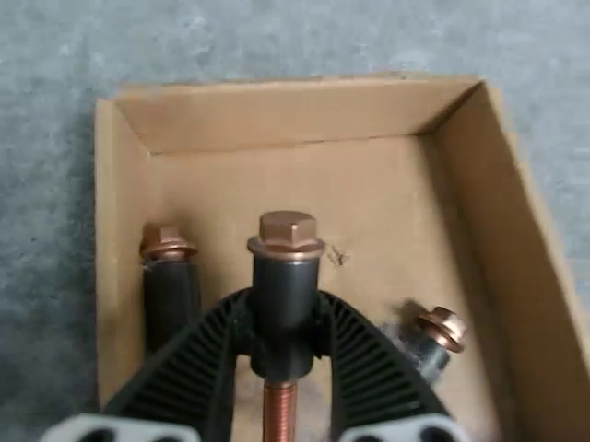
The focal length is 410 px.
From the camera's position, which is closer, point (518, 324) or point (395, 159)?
point (518, 324)

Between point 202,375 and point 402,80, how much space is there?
5.44 inches

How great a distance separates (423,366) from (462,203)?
0.080 m

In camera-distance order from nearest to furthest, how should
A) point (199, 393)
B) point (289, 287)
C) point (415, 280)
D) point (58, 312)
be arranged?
point (199, 393) → point (289, 287) → point (58, 312) → point (415, 280)

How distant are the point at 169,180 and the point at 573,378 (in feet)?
0.575

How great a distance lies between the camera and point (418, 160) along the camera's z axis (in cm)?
20.4

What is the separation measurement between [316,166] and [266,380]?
0.108 metres

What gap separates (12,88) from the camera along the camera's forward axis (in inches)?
7.45

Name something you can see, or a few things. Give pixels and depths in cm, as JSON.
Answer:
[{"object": "cardboard box", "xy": [277, 115], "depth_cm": 17.7}]

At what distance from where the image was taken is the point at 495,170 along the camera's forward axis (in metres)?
0.173

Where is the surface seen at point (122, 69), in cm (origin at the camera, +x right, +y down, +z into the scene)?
(-8.9, -7.4, 20.2)

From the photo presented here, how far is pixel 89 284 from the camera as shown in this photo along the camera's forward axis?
164 mm

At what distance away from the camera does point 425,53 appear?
0.774 ft

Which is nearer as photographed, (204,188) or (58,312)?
(58,312)

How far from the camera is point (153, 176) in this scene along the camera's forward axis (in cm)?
18.3

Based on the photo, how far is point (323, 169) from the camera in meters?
0.196

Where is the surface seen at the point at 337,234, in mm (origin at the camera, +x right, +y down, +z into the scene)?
(14, 6, 186)

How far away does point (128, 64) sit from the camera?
0.667 feet
